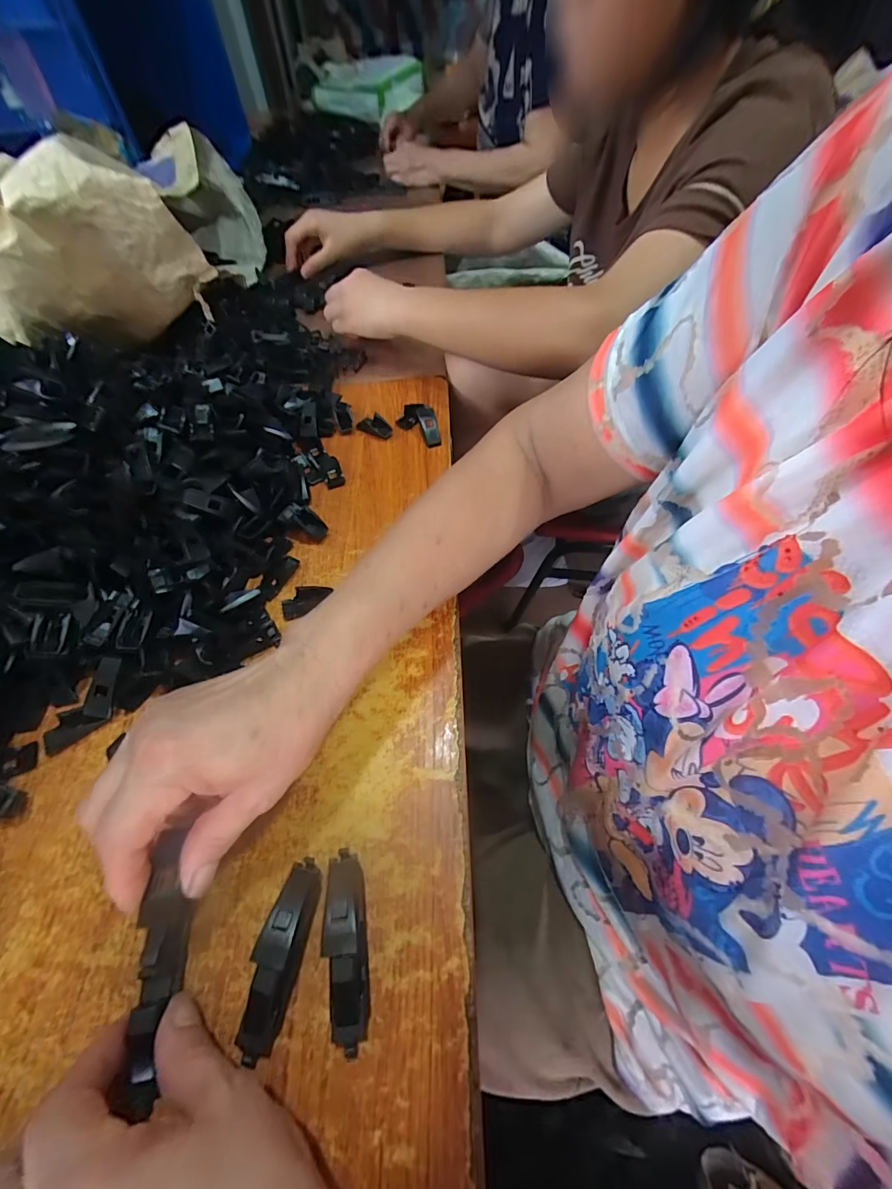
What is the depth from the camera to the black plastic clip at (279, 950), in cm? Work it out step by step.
Edge pixels: (305, 859), (246, 1066)
Real size across the view ≈ 11.0 cm
Size in the image = √((305 − 246)² + (1066 − 859)²) = 215 px
Focal length ≈ 450 px
Depth = focal length × real size ÷ size in the image = 450 × 11.0 ÷ 215 = 23.0 cm
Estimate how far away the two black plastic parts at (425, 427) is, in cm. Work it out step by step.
Edge pixels: (401, 414), (441, 443)
Real size across the view ≈ 5.2 cm
Size in the image = √((441 − 401)² + (443 − 414)²) = 49 px
Depth = focal length × real size ÷ size in the image = 450 × 5.2 ÷ 49 = 47.8 cm
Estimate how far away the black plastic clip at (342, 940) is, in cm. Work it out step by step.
Edge pixels: (339, 850), (350, 1057)
Real size across the view ≈ 10.5 cm
Size in the image = √((350 − 339)² + (1057 − 850)²) = 207 px
Depth = focal length × real size ÷ size in the image = 450 × 10.5 ÷ 207 = 22.8 cm
